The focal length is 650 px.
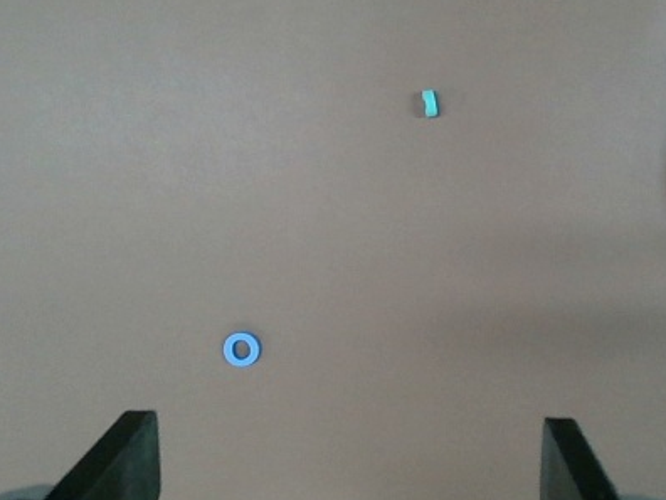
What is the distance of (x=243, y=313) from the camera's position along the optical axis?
629 millimetres

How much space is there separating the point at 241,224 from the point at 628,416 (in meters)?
0.412

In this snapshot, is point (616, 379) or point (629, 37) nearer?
point (629, 37)

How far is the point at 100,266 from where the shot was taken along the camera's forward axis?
633mm

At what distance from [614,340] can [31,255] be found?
0.557m

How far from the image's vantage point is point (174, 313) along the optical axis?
0.634 metres

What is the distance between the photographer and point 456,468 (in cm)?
63.3

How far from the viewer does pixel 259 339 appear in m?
0.631

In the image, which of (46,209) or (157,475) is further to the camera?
(46,209)

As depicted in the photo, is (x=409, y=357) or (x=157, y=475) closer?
(x=157, y=475)

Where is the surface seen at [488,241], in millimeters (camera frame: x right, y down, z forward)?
(146, -8, 603)

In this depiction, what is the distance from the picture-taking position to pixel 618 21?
1.862 feet

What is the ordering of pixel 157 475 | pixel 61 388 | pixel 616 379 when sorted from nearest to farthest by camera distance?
pixel 157 475 < pixel 616 379 < pixel 61 388

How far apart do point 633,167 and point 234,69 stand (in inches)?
15.05

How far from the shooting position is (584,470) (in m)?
0.124

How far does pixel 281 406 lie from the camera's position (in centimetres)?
63.8

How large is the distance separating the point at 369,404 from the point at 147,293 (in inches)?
9.21

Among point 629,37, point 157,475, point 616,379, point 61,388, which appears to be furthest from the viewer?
point 61,388

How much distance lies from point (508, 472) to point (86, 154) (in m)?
0.500

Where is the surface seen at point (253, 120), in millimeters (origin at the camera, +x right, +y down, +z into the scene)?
(-73, -120, 605)

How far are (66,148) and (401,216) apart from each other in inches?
12.47

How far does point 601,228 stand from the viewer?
594mm

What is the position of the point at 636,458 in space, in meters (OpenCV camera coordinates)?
(0.294, 0.202, 0.620)
